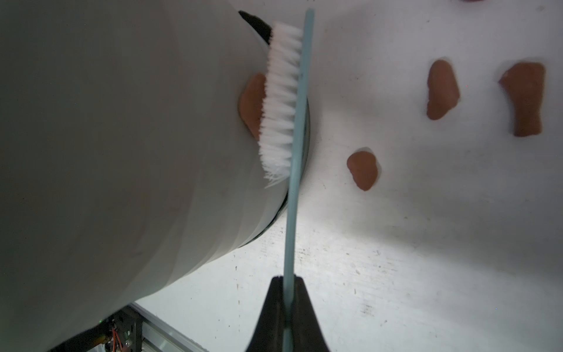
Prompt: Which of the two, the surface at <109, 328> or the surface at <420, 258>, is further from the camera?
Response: the surface at <109, 328>

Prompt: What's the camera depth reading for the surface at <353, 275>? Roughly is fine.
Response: roughly 16 centimeters

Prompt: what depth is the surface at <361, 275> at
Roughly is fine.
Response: roughly 15 centimeters

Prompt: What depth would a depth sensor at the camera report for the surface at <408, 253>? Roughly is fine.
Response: roughly 14 centimeters

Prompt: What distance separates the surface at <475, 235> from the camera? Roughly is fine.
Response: roughly 12 centimeters

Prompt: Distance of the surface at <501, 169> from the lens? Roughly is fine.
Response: roughly 12 centimeters

